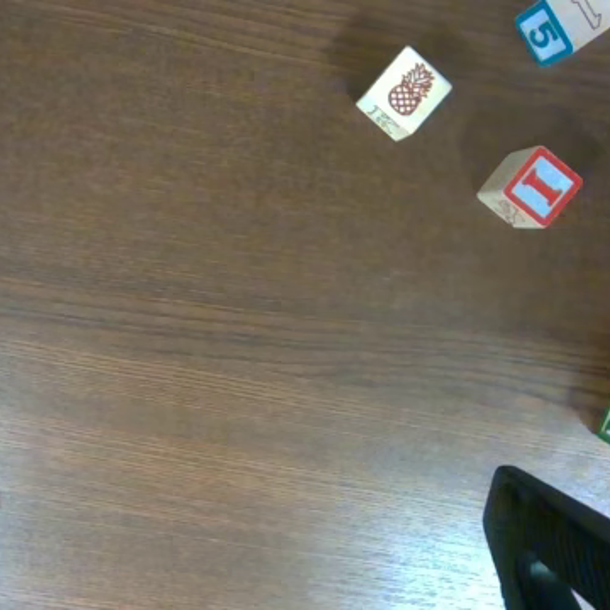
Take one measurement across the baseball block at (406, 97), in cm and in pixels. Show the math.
Actual span ≈ 3.0 cm
Edges: (382, 76), (428, 116)
Apparent span = √((428 − 382)² + (116 − 76)²) = 61 px
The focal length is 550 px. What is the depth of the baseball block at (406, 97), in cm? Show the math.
Depth = focal length × actual span / apparent span = 550 × 3.0 / 61 = 27.0 cm
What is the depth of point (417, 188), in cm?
30.3
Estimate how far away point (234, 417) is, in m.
0.323
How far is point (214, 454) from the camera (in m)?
0.327
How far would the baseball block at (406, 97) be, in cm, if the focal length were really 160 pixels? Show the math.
Depth = focal length × actual span / apparent span = 160 × 3.0 / 61 = 7.9 cm
